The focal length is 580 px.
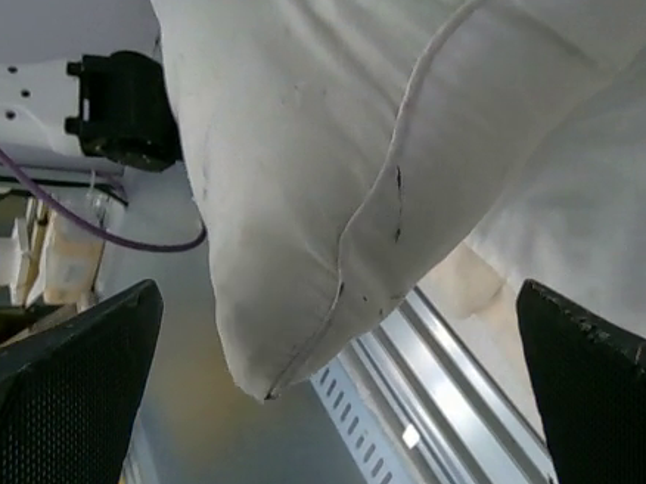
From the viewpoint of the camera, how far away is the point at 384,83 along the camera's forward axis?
0.460ft

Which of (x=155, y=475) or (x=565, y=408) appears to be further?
(x=155, y=475)

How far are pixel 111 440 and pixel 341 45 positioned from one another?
0.10 metres

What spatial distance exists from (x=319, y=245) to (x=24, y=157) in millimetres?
763

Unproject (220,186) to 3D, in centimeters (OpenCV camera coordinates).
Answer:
(-2.8, -1.6, 16.2)

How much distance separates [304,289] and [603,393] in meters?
0.07

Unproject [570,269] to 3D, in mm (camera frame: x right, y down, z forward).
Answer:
(117, 13, 269)

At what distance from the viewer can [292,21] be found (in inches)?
5.99

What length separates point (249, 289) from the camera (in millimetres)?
150

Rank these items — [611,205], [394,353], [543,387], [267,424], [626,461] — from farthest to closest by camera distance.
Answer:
[267,424] → [394,353] → [611,205] → [543,387] → [626,461]

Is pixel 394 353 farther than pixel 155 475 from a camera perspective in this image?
No

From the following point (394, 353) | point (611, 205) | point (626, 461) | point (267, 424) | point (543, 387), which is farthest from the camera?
point (267, 424)

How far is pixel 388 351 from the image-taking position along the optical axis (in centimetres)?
37.6

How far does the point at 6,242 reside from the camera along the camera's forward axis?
54.04 inches

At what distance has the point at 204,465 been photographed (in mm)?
609

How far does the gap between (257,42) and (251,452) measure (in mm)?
441

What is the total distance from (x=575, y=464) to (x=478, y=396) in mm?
209

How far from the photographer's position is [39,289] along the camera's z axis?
0.97 metres

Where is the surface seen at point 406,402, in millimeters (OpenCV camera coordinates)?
(52, 99, 362)

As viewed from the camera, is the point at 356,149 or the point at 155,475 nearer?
the point at 356,149

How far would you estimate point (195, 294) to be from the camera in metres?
0.64

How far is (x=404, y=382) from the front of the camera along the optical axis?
364 millimetres
